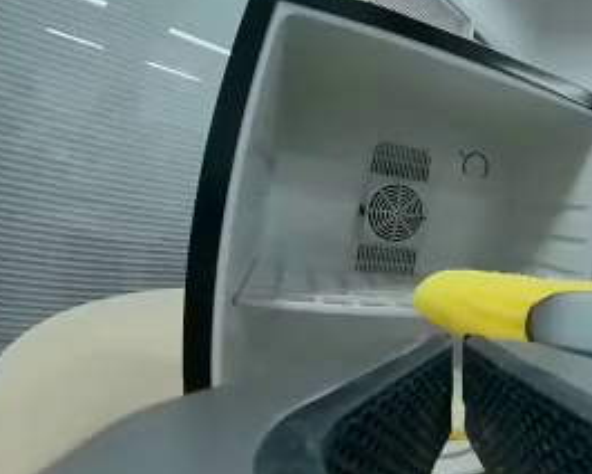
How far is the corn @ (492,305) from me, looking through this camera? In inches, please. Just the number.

5.6

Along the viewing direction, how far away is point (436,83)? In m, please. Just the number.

0.287

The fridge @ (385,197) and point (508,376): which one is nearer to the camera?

point (508,376)

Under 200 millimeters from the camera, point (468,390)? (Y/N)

Y

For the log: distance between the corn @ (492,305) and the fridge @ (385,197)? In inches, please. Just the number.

12.5

